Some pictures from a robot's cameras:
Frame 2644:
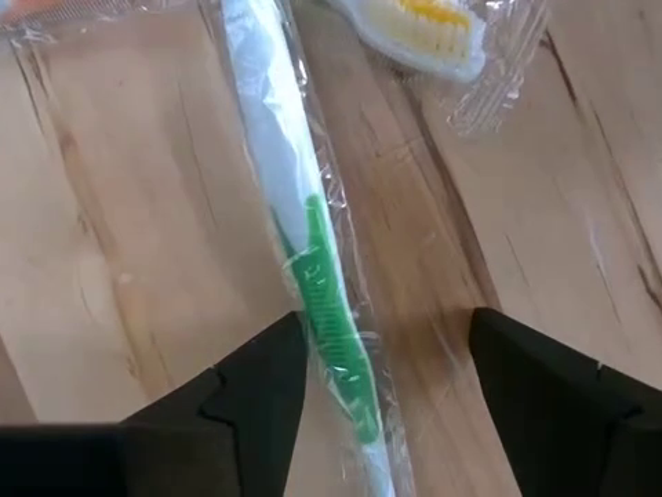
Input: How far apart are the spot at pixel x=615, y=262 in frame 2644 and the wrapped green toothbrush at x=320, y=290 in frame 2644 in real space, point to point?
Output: ~6.7 cm
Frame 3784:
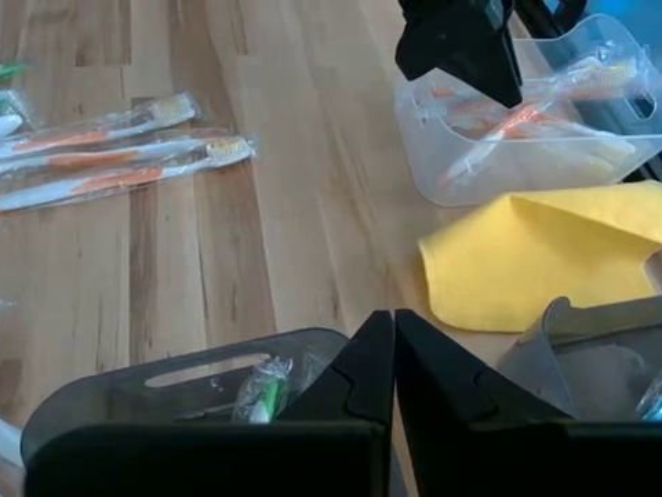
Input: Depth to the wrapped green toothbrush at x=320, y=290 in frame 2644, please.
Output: ~9.8 cm
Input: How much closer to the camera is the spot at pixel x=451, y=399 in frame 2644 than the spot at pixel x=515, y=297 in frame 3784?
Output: 20.0 cm
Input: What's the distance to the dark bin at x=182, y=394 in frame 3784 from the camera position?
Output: ~21.1 cm
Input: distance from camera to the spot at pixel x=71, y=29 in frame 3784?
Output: ~40.4 cm
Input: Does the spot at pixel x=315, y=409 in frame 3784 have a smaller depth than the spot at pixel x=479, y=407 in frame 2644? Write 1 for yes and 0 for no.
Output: 1
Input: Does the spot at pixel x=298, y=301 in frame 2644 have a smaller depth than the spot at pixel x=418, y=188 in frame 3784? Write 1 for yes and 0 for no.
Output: 1
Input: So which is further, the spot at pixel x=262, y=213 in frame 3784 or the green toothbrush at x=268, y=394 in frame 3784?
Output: the spot at pixel x=262, y=213 in frame 3784
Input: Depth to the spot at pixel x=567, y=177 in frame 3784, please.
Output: ~36.6 cm
